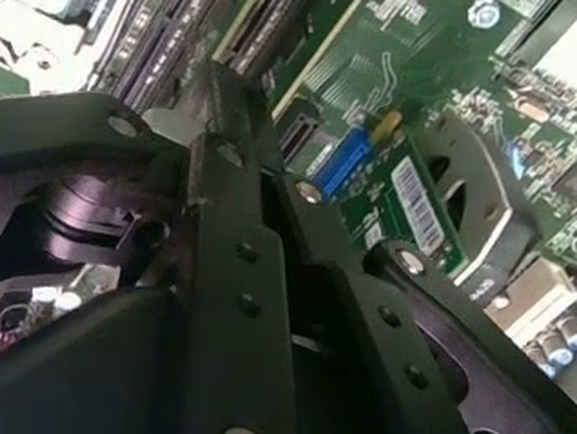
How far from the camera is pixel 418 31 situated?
20.1 cm

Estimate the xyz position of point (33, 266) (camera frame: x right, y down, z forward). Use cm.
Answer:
(-3.8, 0.8, 10.5)

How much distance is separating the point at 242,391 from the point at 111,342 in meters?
0.016

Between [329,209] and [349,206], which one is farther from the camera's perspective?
[349,206]

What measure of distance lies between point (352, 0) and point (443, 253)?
0.059 m

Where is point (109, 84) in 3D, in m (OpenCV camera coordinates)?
(-0.051, -0.038, 0.201)

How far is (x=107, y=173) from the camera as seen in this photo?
0.366 feet

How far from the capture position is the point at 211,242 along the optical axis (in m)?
0.096

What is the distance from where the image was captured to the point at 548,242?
25.0 cm

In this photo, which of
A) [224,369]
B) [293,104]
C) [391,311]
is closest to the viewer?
[224,369]

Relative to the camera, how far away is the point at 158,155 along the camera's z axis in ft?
0.407

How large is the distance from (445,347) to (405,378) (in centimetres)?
3.0

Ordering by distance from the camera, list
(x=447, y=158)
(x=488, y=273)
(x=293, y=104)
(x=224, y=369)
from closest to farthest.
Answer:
(x=224, y=369)
(x=488, y=273)
(x=447, y=158)
(x=293, y=104)

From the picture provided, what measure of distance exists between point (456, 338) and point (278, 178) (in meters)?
0.042

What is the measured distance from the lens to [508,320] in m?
0.253

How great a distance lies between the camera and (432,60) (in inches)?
8.13

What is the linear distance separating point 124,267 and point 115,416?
0.157 ft

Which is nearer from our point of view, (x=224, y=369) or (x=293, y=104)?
(x=224, y=369)

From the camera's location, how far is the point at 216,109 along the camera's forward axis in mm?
145

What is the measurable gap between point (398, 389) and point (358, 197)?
120 mm

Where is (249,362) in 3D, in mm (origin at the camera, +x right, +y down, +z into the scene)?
(-4, 15, 79)

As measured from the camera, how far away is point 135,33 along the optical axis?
192mm

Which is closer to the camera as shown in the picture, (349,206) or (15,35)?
(15,35)
